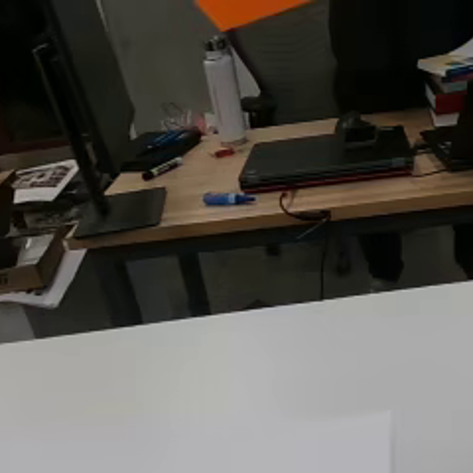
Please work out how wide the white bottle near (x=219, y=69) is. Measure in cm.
6.7 cm
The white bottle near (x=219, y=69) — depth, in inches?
55.7 in
